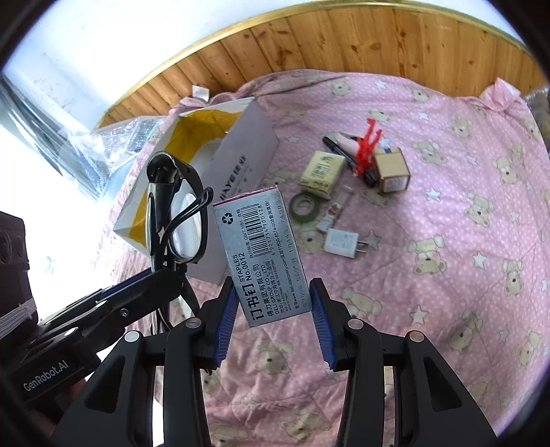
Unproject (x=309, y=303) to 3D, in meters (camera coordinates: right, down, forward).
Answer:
(0.019, 0.040, 0.107)

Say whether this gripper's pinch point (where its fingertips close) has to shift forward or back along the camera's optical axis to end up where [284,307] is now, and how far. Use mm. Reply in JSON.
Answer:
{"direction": "back", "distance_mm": 24}

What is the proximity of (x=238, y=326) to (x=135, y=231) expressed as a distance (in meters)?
0.294

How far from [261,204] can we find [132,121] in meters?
0.935

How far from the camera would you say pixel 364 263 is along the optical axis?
10.13 inches

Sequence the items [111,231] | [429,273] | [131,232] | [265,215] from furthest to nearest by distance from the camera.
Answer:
1. [111,231]
2. [131,232]
3. [429,273]
4. [265,215]

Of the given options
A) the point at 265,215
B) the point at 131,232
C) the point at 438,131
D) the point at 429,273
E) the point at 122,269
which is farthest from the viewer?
the point at 122,269

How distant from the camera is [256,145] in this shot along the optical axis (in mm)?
340

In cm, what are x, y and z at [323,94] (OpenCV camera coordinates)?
(10.9, -29.0, 38.5)

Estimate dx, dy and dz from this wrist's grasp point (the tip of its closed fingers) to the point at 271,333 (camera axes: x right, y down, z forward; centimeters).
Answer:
(-0.4, 10.9, 13.8)

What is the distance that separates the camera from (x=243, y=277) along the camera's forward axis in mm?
105

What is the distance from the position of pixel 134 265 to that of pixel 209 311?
0.490 meters

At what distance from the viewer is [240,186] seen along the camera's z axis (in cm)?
33.1

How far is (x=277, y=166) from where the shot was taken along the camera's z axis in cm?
38.4

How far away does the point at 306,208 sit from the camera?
1.066 ft

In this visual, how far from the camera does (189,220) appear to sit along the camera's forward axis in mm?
104

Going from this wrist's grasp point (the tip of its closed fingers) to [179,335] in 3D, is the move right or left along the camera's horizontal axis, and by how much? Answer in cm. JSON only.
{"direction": "left", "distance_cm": 3.7}

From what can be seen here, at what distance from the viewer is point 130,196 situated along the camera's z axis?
359mm

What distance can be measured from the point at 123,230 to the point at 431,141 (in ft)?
2.016

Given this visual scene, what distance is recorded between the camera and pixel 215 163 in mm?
274

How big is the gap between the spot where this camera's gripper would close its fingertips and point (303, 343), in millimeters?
168

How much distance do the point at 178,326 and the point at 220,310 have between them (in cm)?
2.0

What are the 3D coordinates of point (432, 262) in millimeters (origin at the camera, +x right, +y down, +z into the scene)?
(208, 45, 217)

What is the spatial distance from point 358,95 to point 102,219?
979mm

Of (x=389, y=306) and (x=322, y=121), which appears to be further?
(x=322, y=121)

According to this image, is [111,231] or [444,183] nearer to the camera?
[444,183]

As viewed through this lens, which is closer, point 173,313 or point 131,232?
point 173,313
